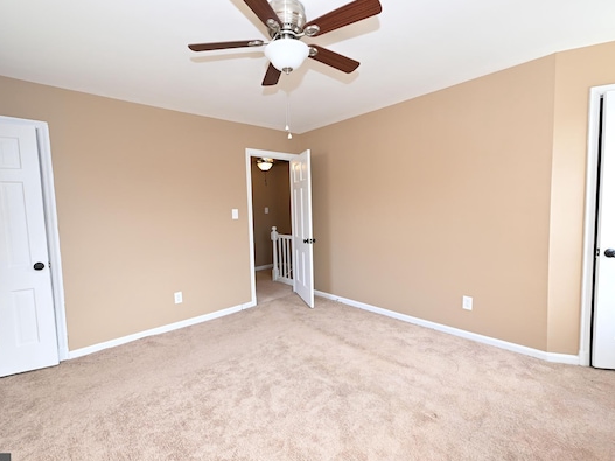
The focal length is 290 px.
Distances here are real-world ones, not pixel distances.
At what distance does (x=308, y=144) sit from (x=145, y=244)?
2.57 meters

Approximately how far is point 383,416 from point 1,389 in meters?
2.81

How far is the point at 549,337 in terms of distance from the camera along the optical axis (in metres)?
2.42

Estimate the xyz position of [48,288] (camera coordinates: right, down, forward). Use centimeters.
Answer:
(-226, 51, 252)

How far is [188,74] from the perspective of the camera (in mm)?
2408

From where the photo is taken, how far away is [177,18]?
5.67ft

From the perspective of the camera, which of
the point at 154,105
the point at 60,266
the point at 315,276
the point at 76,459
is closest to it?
the point at 76,459

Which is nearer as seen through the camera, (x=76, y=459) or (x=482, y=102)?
(x=76, y=459)

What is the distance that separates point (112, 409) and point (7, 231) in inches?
66.6

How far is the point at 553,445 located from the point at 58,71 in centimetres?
415

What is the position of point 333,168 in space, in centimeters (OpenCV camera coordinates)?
(35, -84, 399)

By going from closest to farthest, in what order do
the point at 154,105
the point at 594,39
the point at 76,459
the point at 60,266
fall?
1. the point at 76,459
2. the point at 594,39
3. the point at 60,266
4. the point at 154,105

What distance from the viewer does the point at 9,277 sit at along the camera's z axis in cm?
237

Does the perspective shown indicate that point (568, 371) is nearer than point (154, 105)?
Yes

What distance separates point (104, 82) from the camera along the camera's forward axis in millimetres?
2508

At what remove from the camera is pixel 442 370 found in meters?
2.33

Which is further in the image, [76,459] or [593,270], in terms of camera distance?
[593,270]

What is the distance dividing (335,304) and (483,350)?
1.80 meters

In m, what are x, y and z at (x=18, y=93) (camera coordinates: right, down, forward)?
(-2.39, -1.13, 2.38)

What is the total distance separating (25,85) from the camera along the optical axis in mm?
2406

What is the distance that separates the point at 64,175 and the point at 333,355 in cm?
288

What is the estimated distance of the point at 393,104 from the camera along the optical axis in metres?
3.24

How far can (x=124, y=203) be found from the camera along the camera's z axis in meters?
2.91
